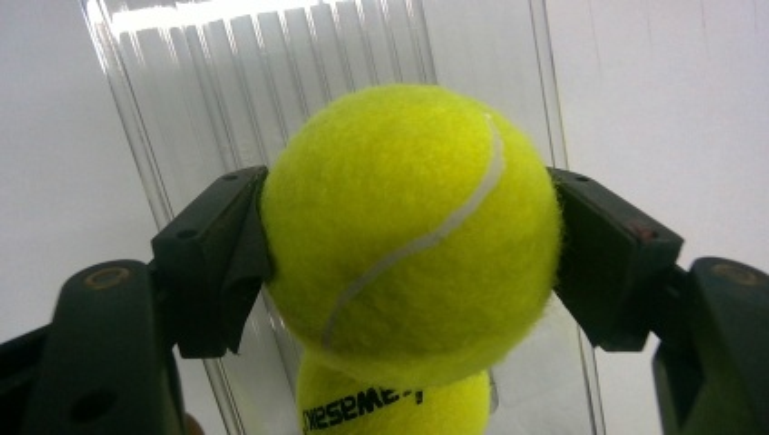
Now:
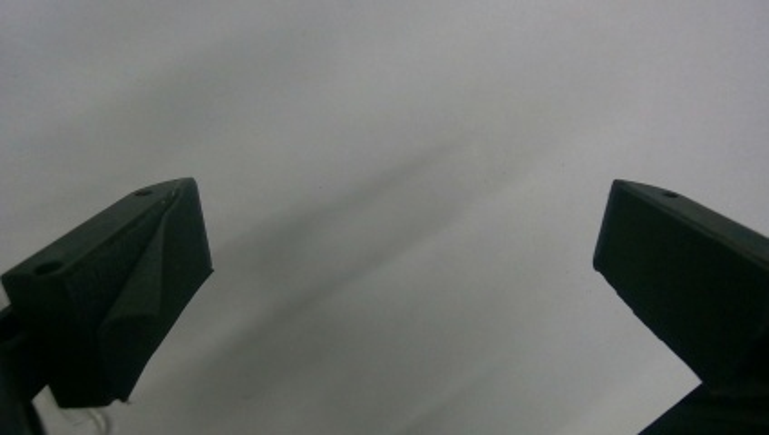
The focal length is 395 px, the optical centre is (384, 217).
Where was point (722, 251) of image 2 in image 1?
on the gripper
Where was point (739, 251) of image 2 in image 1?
on the gripper
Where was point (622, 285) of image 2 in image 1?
on the gripper
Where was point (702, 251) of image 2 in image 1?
on the gripper
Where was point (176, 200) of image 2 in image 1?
on the gripper
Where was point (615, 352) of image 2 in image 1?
out of view
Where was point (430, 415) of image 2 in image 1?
out of view
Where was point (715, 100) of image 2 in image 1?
out of view
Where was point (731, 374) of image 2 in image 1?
on the gripper
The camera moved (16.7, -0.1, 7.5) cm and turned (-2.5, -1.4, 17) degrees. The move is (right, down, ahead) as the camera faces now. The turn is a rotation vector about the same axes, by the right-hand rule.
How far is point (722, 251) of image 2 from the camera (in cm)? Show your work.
Same point in image 1: it moves with the camera, so can't triangulate
Depth ≈ 6.3 cm
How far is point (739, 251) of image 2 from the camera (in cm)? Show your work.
Same point in image 1: it moves with the camera, so can't triangulate
Depth ≈ 6.1 cm
